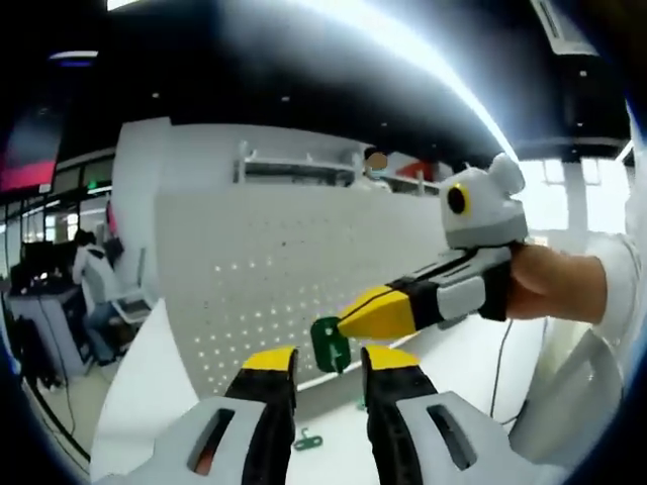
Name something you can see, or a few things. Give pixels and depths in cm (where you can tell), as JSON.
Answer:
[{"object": "small green hook", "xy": [328, 345], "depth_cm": 12.9}, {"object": "person", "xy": [96, 292]}, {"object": "white table", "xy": [152, 375]}, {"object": "loose green hook", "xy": [306, 442]}, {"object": "white perforated mounting plate", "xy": [273, 282], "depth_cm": 31.6}]

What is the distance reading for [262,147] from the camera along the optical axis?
264.8cm

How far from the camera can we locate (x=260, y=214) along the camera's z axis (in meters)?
0.299

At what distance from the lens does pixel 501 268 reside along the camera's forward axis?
109 millimetres

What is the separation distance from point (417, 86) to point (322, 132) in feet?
5.362

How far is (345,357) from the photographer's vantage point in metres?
0.129

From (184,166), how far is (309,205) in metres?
2.710

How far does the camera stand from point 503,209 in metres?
0.113

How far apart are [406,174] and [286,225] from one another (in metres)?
4.342

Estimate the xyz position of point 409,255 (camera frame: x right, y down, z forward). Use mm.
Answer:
(197, 19, 483)

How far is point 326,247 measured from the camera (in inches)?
14.20

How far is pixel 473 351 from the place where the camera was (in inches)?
15.23

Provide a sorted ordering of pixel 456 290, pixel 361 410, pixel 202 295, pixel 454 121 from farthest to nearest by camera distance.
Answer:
pixel 454 121, pixel 361 410, pixel 202 295, pixel 456 290

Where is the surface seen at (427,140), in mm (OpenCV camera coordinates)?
(1863, -1967, 3324)

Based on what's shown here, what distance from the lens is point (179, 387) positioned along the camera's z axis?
294mm

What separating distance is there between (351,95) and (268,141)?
1.299m

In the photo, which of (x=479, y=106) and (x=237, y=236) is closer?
(x=237, y=236)

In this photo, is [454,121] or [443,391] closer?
[443,391]
